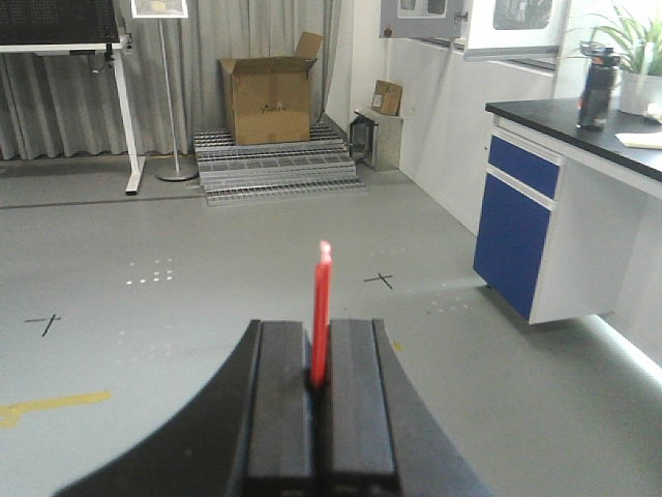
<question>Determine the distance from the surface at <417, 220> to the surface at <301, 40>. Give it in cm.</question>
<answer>151.7</answer>
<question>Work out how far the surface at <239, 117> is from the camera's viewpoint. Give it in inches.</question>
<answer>123.6</answer>
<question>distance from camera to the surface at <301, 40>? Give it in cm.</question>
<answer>341.3</answer>
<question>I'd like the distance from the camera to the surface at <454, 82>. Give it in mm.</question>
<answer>2676</answer>
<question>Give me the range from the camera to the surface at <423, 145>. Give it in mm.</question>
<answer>3115</answer>
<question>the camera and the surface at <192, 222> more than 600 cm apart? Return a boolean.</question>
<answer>False</answer>
